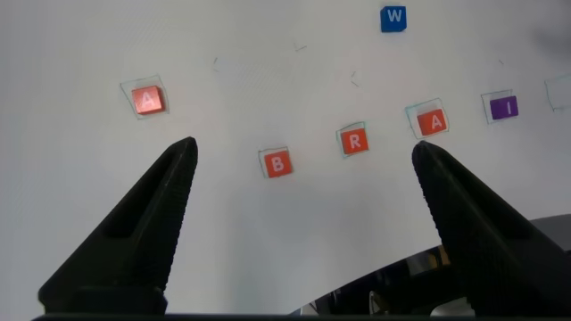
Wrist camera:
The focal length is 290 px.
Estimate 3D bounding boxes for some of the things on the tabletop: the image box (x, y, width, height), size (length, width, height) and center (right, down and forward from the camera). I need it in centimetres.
- red letter cube: [418, 109, 29, 27], [3.4, 3.0, 1.6], [20.3, -5.3, 40.7] cm
- purple letter cube: [490, 96, 28, 23], [3.0, 2.9, 1.6], [31.9, -7.6, 42.5] cm

